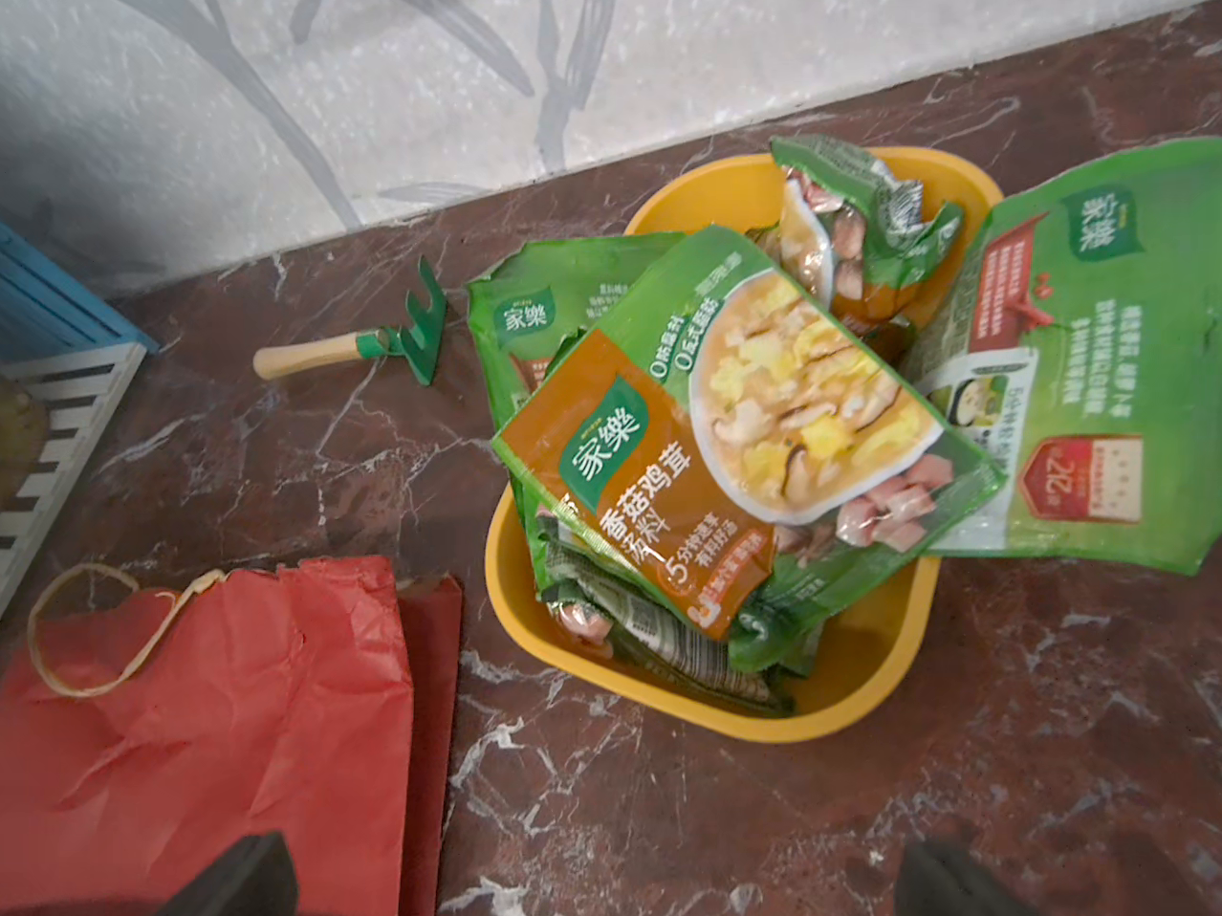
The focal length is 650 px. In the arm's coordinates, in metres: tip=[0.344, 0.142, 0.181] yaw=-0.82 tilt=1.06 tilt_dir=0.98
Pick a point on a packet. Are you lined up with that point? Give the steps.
Packet: at (1079, 356)
Going straight down, the gripper lands at: (771, 898)
Error right in the picture: about 0.118 m
Error up in the picture: about 0.125 m
Picture right, in the arm's axes = (cos(yaw), sin(yaw)) = (cos(-0.82), sin(-0.82)) = (0.682, -0.731)
Picture up, in the arm's axes = (-sin(yaw), cos(yaw)) = (0.731, 0.682)
Move = error right * picture right + error up * picture up = 0.118 * (0.682, -0.731) + 0.125 * (0.731, 0.682) = (0.172, -0.001) m
Target = tip + move = (0.344, 0.142) + (0.172, -0.001) = (0.516, 0.141) m
Length of the move = sqrt(0.172^2 + (-0.001)^2) = 0.172 m
Lined up (within 0.02 m)? 0.172 >= 0.02, so no
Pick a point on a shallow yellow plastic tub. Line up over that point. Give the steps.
Shallow yellow plastic tub: at (728, 192)
Going straight down, the gripper lands at: (771, 898)
Error right in the picture: about 0.026 m, ignoring height (the point only appears left of the landing spot because of the viewpoint)
Error up in the picture: about 0.284 m
Picture right, in the arm's axes = (cos(yaw), sin(yaw)) = (cos(-0.82), sin(-0.82)) = (0.682, -0.731)
Picture up, in the arm's axes = (-sin(yaw), cos(yaw)) = (0.731, 0.682)
Move = error right * picture right + error up * picture up = 0.026 * (0.682, -0.731) + 0.284 * (0.731, 0.682) = (0.225, 0.175) m
Target = tip + move = (0.344, 0.142) + (0.225, 0.175) = (0.569, 0.317) m
Length of the move = sqrt(0.225^2 + 0.175^2) = 0.285 m
Lined up before the move (within 0.02 m)? 0.285 >= 0.02, so no
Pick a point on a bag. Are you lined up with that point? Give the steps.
Bag: at (256, 726)
Going straight down, the gripper lands at: (771, 898)
Error right in the picture: about -0.239 m
Error up in the picture: about 0.068 m
Picture right, in the arm's axes = (cos(yaw), sin(yaw)) = (cos(-0.82), sin(-0.82)) = (0.682, -0.731)
Picture up, in the arm's axes = (-sin(yaw), cos(yaw)) = (0.731, 0.682)
Move = error right * picture right + error up * picture up = -0.239 * (0.682, -0.731) + 0.068 * (0.731, 0.682) = (-0.113, 0.221) m
Target = tip + move = (0.344, 0.142) + (-0.113, 0.221) = (0.231, 0.363) m
Length of the move = sqrt((-0.113)^2 + 0.221^2) = 0.248 m
Lined up (within 0.02 m)? 0.248 >= 0.02, so no
